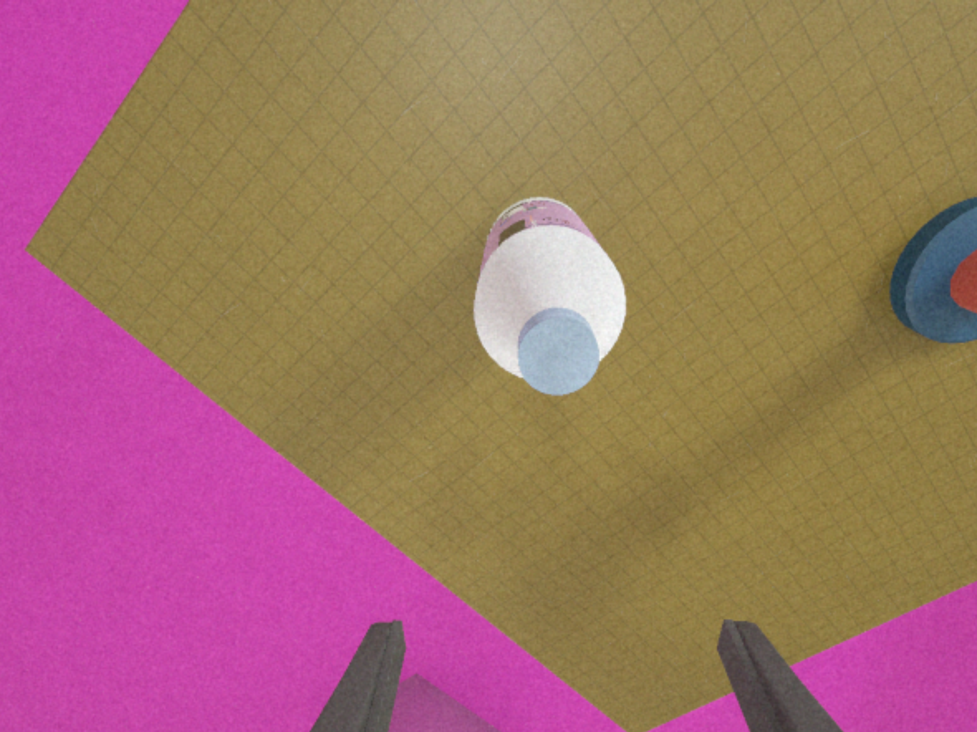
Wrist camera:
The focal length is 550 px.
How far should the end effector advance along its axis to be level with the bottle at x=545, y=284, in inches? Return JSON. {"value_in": 5.0}
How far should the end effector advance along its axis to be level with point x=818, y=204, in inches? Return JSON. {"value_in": 11.1}
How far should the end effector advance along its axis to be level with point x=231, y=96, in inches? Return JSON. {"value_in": 11.0}
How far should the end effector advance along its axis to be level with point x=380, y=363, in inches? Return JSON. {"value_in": 11.1}
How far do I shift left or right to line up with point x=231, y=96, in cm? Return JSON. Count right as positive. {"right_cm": -17.8}
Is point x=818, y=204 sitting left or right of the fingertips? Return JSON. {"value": "right"}
